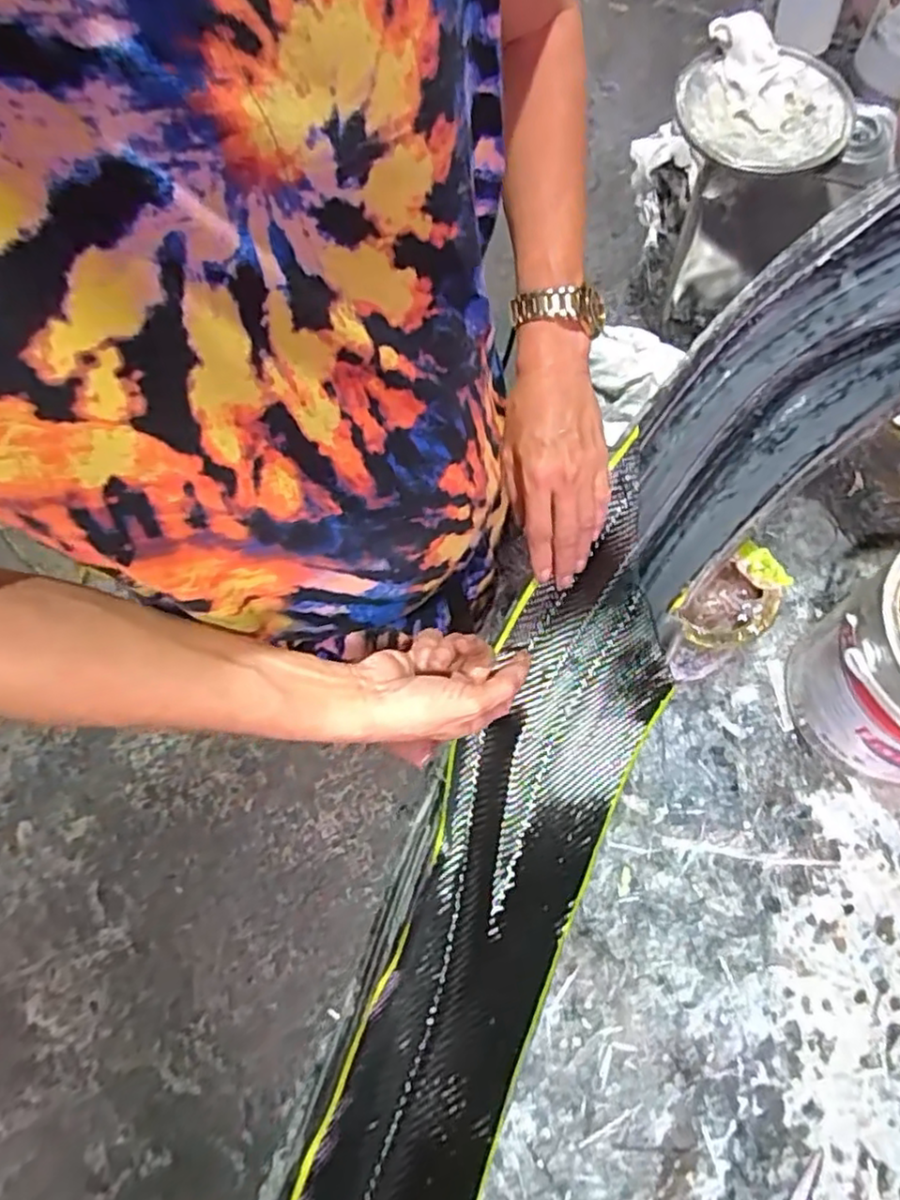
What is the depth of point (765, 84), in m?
0.55
